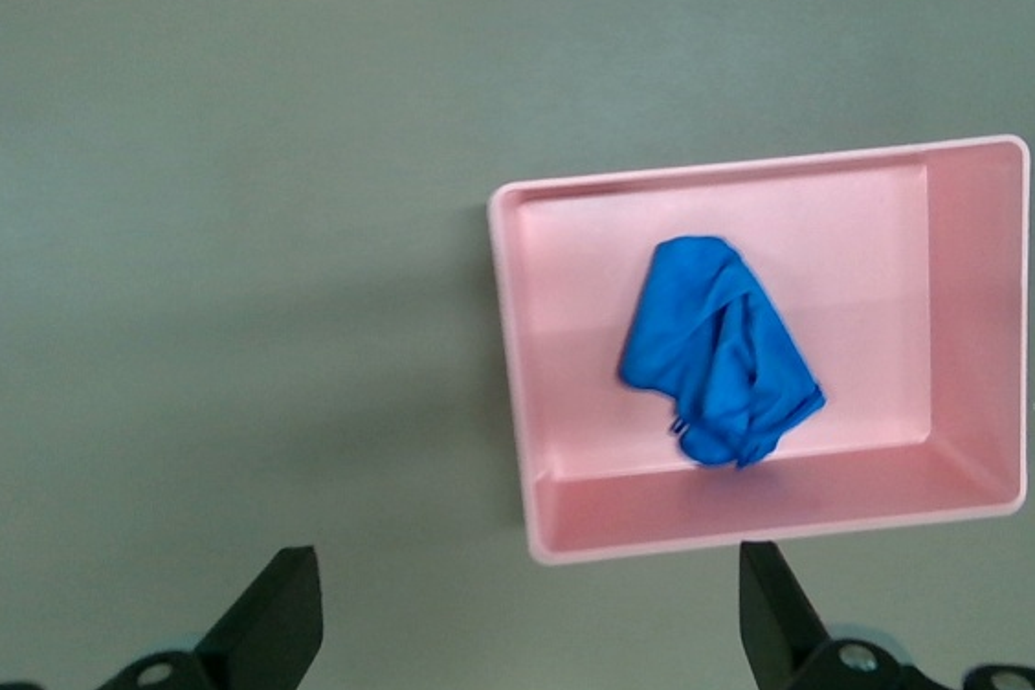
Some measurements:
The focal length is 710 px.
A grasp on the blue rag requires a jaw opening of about 10.2 centimetres.
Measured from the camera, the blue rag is 49.5 centimetres away.
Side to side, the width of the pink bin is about 32.2 centimetres.
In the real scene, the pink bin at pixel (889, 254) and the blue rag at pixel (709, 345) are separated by 15.6 centimetres, point to point.
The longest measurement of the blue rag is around 16.2 centimetres.
